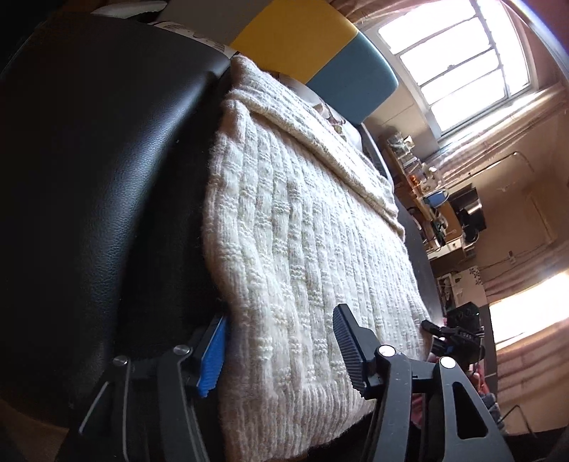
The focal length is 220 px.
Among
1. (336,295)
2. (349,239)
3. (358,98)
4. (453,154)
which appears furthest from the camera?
(453,154)

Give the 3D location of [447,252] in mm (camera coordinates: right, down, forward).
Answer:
(1838, 39, 1967)

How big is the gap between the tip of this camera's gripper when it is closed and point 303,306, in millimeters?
37

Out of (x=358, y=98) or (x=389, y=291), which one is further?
(x=358, y=98)

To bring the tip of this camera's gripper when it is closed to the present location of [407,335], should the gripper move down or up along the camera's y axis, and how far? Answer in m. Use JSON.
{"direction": "down", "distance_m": 0.094}

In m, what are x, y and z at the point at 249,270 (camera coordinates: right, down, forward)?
(-0.020, 0.013, 0.128)

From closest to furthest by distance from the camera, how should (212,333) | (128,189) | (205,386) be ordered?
1. (205,386)
2. (212,333)
3. (128,189)

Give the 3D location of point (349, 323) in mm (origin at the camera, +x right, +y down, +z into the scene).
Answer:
(33, 37, 101)

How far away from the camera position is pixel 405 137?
125.6 cm

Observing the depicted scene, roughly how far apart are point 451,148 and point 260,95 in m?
1.791

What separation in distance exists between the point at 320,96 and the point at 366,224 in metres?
0.829

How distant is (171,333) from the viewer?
106 mm

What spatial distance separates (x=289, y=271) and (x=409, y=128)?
5.466ft

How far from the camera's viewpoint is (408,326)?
28.3 cm

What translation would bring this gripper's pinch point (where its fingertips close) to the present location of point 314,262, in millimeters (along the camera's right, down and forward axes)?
(27, -23, 60)

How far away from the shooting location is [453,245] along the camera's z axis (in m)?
1.845

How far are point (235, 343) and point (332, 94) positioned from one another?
1072mm

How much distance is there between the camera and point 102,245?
0.311ft

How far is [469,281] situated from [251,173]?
302.4 centimetres

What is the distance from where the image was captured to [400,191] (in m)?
1.164

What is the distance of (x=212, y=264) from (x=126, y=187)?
0.085 meters

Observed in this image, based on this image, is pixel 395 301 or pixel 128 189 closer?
pixel 128 189

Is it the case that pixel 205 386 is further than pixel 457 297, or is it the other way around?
pixel 457 297

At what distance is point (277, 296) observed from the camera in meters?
0.141

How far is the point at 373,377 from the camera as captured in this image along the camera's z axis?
0.231 feet

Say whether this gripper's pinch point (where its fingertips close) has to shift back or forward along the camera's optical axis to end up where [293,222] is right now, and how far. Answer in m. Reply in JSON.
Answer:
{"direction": "forward", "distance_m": 0.061}

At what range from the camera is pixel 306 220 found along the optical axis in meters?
0.205
